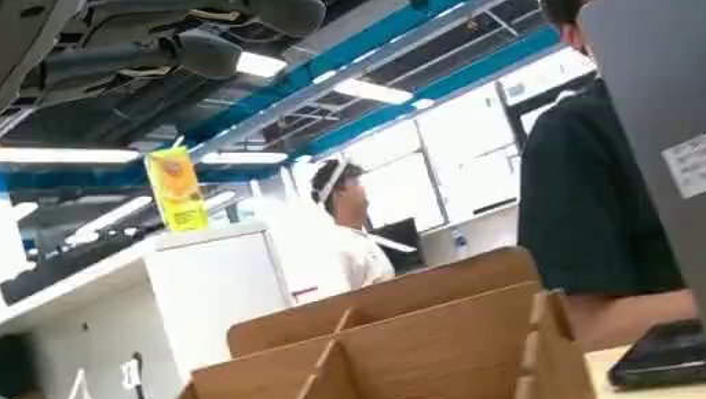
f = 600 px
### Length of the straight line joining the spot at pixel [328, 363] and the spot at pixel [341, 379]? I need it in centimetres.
1.3

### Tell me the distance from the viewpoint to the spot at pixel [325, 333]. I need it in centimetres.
31.8

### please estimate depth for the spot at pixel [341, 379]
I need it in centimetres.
27.8

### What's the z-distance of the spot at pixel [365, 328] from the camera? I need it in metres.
0.280

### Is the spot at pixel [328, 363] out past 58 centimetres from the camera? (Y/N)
N.

